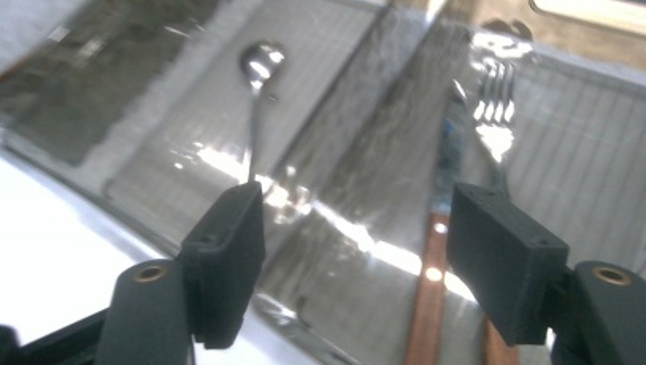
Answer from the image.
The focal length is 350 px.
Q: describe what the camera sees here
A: Two dark gripper fingers are over a shiny grey tray with compartments, holding a spoon on the left and a knife and fork on the right.
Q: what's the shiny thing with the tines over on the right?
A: It's a fork.
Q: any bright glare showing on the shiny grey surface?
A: Yes, bright glare
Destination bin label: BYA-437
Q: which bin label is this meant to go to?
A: It goes to the bin labelled BYA-437.
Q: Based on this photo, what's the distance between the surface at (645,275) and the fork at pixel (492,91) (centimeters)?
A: 14.2 centimeters.
